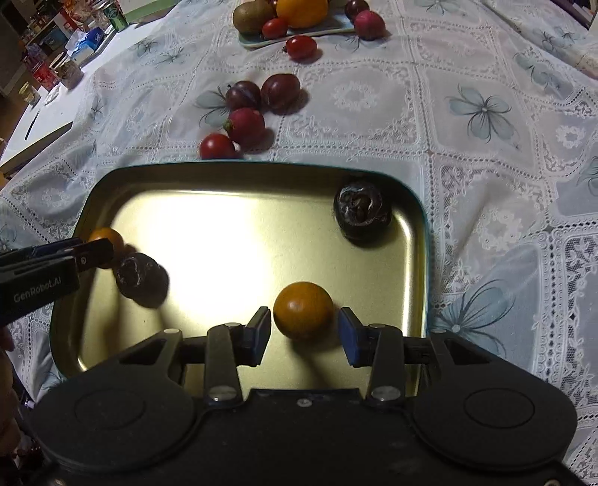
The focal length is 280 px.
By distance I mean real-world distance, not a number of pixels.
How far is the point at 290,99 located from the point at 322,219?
128mm

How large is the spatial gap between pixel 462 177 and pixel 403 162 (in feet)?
0.177

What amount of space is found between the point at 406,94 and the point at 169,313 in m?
0.298

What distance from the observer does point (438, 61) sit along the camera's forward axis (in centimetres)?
24.3

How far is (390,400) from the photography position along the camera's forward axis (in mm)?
53

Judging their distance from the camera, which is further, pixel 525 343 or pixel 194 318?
pixel 194 318

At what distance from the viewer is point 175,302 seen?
0.209 meters

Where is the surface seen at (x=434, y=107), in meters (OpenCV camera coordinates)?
(0.124, -0.134, 0.225)

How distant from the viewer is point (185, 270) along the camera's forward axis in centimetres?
21.7

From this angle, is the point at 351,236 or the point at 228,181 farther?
the point at 228,181

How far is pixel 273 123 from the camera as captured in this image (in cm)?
25.0

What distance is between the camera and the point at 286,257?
0.692ft

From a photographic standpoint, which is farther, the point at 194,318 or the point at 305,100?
the point at 305,100

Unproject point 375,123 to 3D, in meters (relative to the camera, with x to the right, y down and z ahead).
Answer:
(0.062, -0.111, 0.229)

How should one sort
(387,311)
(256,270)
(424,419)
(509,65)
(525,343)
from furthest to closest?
(509,65), (256,270), (387,311), (525,343), (424,419)

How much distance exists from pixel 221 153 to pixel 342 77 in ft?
0.496

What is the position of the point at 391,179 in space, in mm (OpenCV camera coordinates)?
(61, -48, 191)

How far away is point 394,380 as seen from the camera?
0.061 metres

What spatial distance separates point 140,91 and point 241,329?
373 millimetres

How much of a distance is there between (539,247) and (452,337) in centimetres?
11.5

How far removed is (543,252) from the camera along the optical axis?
0.128m

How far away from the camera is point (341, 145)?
0.229 metres

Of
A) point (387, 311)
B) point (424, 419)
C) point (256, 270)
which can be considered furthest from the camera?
point (256, 270)
